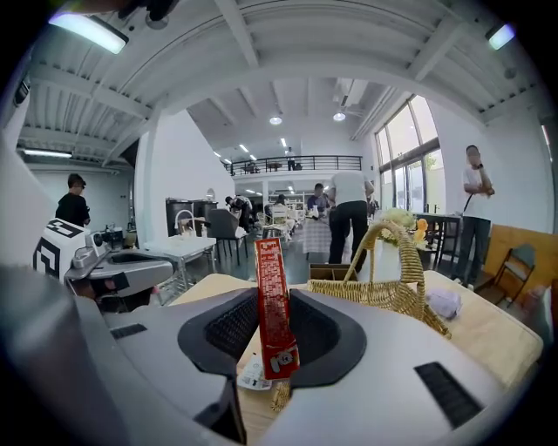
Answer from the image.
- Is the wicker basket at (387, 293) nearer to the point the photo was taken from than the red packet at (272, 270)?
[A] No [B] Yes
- A
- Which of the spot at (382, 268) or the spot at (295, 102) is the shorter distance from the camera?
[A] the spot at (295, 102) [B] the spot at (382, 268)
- B
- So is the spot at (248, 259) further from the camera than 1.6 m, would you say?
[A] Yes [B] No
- A
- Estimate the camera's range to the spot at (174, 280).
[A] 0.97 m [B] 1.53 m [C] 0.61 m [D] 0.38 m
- B
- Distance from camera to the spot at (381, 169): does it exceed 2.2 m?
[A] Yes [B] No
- A
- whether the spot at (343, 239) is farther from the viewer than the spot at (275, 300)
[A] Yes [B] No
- A
